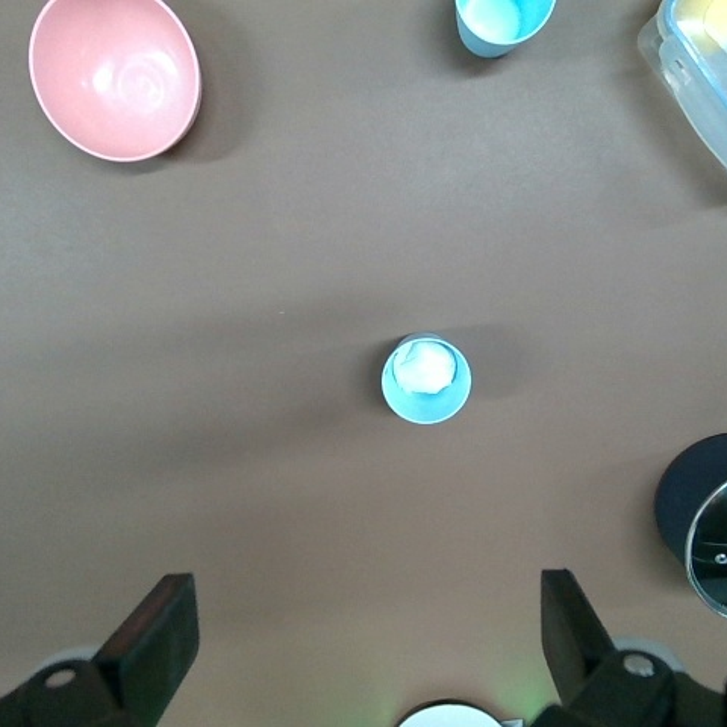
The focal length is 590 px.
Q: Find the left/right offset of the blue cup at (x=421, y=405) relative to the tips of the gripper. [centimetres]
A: right: 2.6 centimetres
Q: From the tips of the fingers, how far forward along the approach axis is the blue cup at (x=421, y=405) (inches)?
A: 15.3 inches
